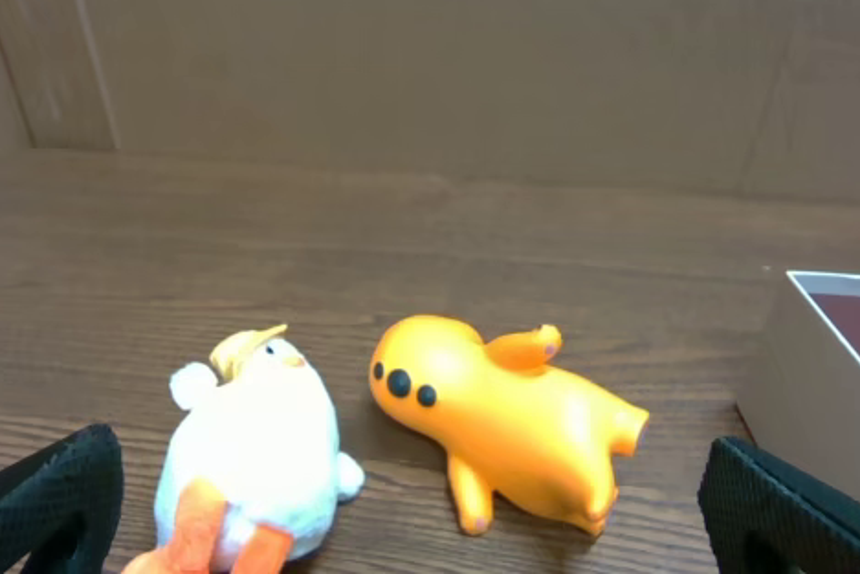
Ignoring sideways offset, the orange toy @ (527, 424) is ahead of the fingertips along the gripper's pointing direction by 12.9 centimeters.
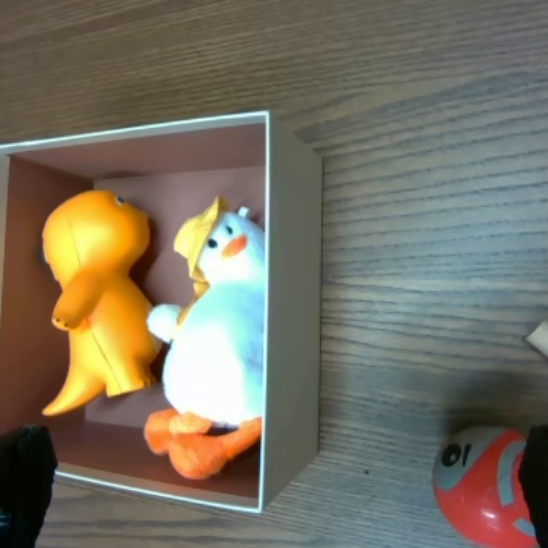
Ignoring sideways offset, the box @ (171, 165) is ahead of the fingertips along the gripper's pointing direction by 26.5 centimeters.
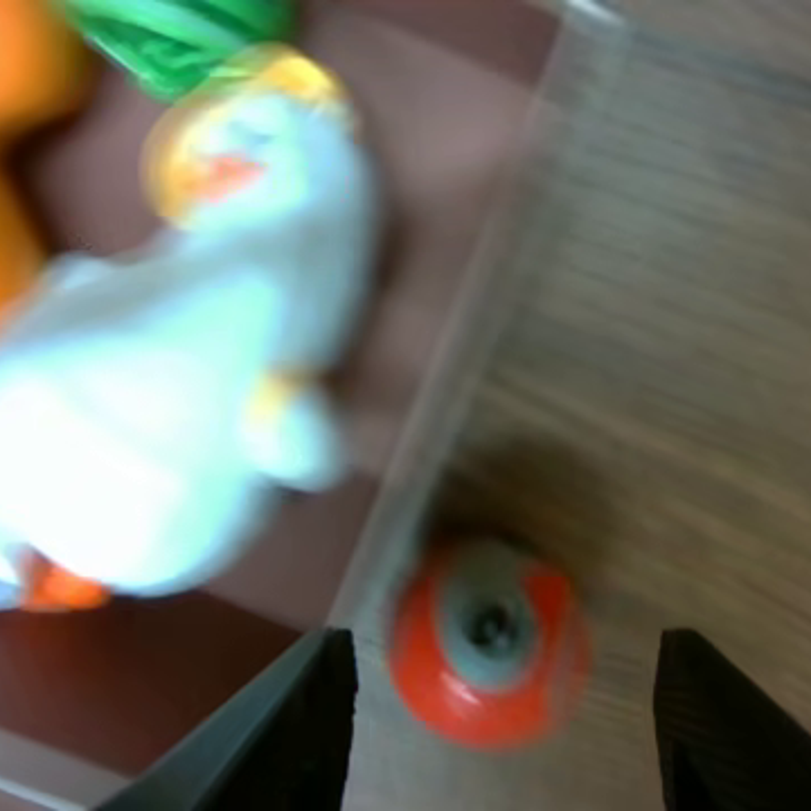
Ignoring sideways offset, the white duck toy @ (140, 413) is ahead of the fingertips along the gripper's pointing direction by 7.0 centimeters.
